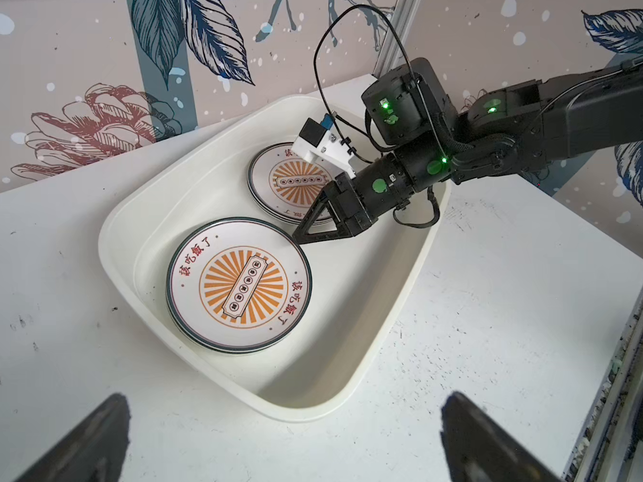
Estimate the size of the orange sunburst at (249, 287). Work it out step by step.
True size ~ 10.9 cm
Edges: (200, 287), (286, 287)
Size in pixels = 286 - 200 = 86 px
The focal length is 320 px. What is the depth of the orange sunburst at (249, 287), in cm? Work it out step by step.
Depth = focal length * true size / size in pixels = 320 * 10.9 / 86 = 40.6 cm
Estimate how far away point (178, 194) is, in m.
0.461
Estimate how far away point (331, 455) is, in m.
0.338
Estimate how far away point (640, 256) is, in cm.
64.5
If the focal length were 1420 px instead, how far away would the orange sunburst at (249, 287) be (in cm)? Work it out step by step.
Depth = focal length * true size / size in pixels = 1420 * 10.9 / 86 = 180.0 cm
